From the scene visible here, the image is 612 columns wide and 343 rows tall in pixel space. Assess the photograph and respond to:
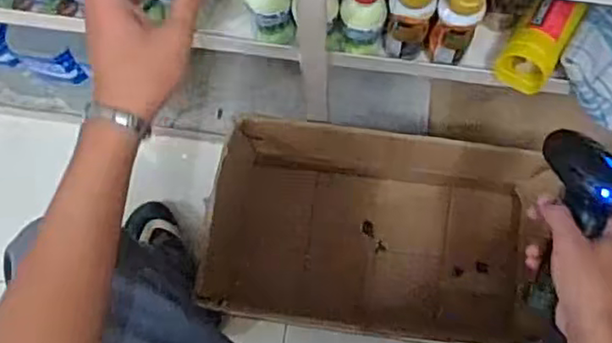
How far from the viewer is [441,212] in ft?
3.672

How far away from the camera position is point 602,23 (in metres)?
0.760

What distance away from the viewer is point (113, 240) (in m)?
0.462

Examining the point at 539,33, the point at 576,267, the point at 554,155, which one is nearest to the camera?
the point at 576,267

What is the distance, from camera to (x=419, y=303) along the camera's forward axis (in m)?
1.143

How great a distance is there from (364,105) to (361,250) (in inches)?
10.51

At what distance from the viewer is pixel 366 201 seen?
112.9cm

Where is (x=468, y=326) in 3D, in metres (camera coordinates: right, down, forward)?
(0.294, 0.281, 1.132)

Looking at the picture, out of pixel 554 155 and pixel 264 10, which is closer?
pixel 554 155

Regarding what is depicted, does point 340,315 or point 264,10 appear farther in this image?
point 340,315

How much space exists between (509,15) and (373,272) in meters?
0.549

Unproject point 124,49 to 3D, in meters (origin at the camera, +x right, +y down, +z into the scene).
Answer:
(-0.128, -0.086, 0.460)

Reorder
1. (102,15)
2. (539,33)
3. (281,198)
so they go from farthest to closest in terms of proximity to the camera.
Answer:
(281,198) > (539,33) > (102,15)

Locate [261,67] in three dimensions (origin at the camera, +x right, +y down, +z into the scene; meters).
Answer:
(-0.085, -0.200, 1.237)

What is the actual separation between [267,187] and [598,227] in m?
0.641

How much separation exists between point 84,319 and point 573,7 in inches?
23.85

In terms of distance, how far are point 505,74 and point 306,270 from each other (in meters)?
0.537

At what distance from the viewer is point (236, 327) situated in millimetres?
1070

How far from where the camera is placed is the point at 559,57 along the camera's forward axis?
2.368ft

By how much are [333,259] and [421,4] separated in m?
0.575

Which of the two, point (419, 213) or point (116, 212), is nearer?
point (116, 212)

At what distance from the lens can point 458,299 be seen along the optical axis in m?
1.133

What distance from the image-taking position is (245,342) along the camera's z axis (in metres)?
1.061
